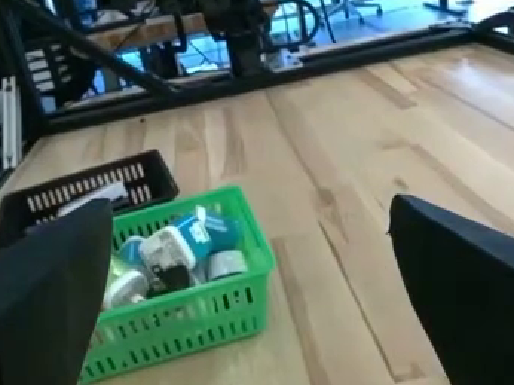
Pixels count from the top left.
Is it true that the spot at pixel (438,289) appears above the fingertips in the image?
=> no
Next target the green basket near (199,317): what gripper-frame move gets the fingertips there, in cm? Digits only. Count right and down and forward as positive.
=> [-2.1, 14.6, 13.9]
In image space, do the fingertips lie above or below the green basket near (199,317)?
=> above
